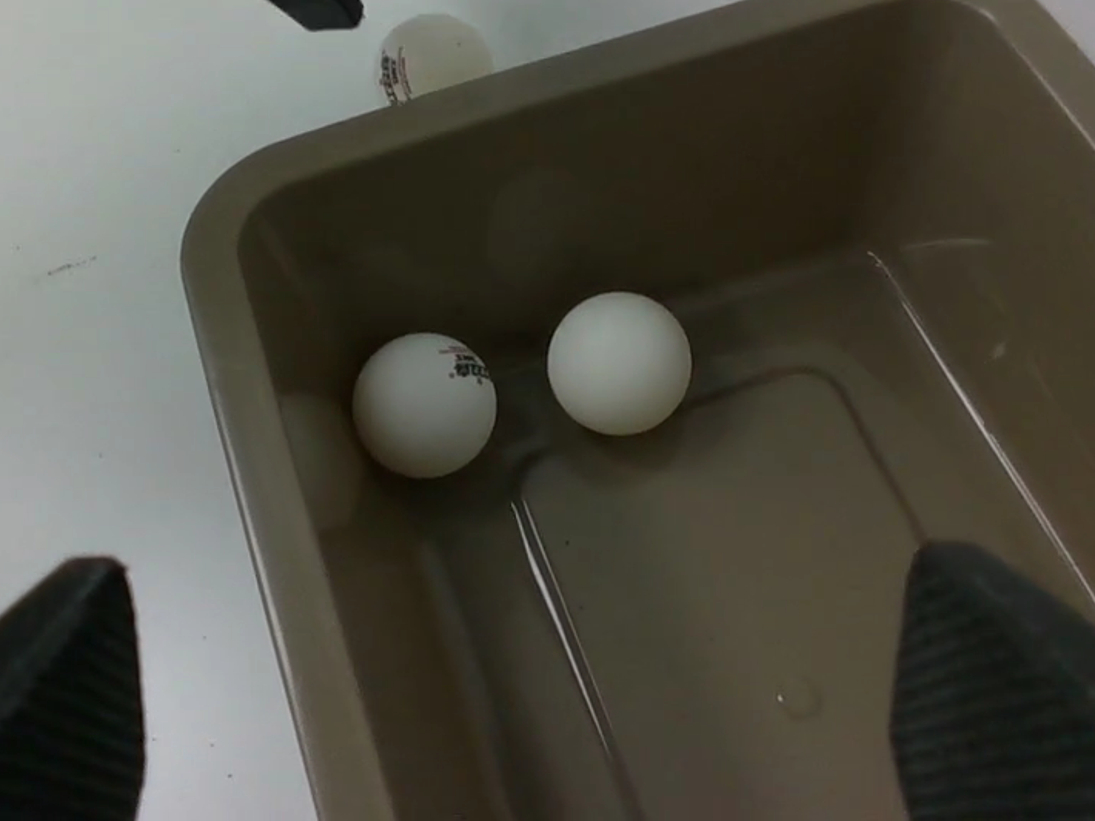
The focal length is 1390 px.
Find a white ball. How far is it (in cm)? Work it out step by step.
Location: (616, 364)
Edges: (569, 313), (669, 413)
Apparent span = √((669 - 569)² + (413 - 313)²) = 141 px
Actual span ≈ 3.9 cm
Distance from the camera = focal length · actual span / apparent span = 1390 · 3.9 / 141 = 38.4 cm
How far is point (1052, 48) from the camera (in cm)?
33.8
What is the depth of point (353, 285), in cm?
37.3
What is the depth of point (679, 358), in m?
0.38
